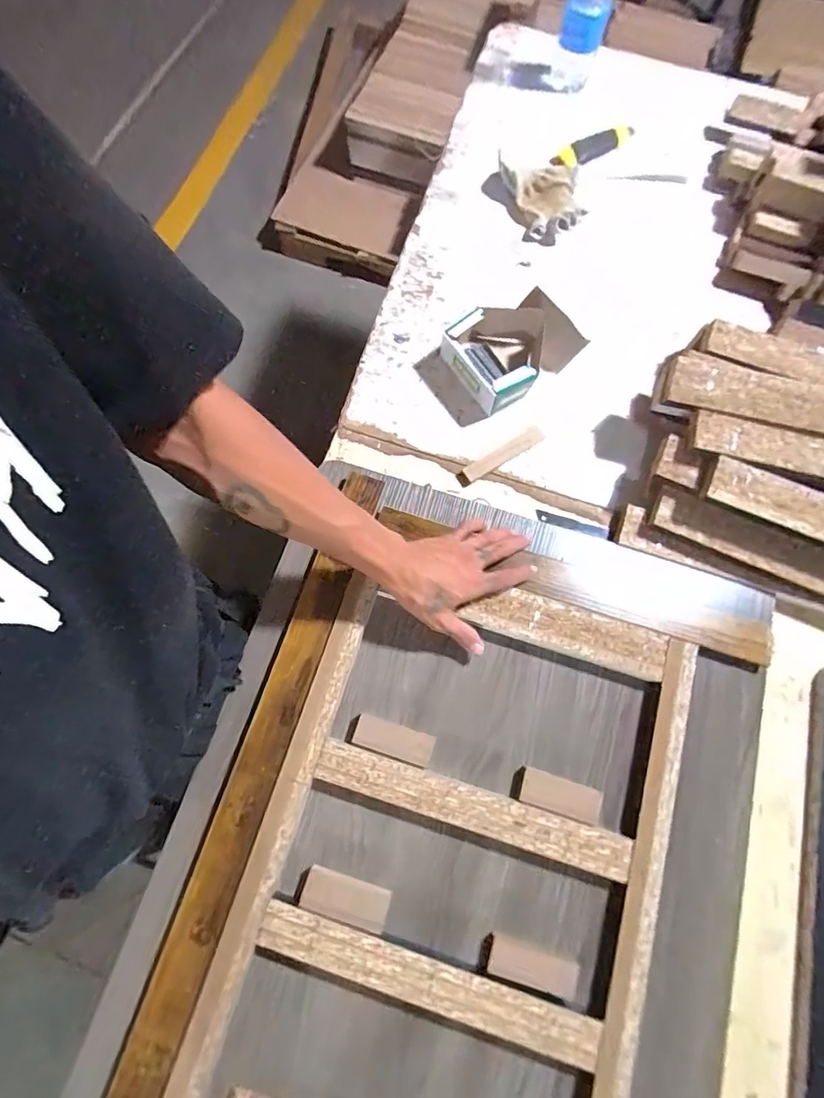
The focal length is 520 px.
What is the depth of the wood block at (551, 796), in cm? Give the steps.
Edge pixels: (512, 779), (601, 811)
Physical size ≈ 9.4 cm
Size in pixels = √((601 − 512)² + (811 − 779)²) = 95 px
Depth = focal length × physical size ÷ size in pixels = 520 × 9.4 ÷ 95 = 51.5 cm
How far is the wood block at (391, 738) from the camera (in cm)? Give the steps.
Edge pixels: (349, 727), (432, 754)
Physical size ≈ 8.9 cm
Size in pixels = √((432 − 349)² + (754 − 727)²) = 87 px
Depth = focal length × physical size ÷ size in pixels = 520 × 8.9 ÷ 87 = 53.2 cm
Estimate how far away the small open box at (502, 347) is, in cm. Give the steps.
Edge pixels: (436, 397), (560, 310)
Physical size ≈ 19.1 cm
Size in pixels = √((560 − 436)² + (397 − 310)²) = 151 px
Depth = focal length × physical size ÷ size in pixels = 520 × 19.1 ÷ 151 = 65.8 cm
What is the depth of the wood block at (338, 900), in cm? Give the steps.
Edge pixels: (299, 883), (387, 914)
Physical size ≈ 8.7 cm
Size in pixels = √((387 − 299)² + (914 − 883)²) = 93 px
Depth = focal length × physical size ÷ size in pixels = 520 × 8.7 ÷ 93 = 48.6 cm
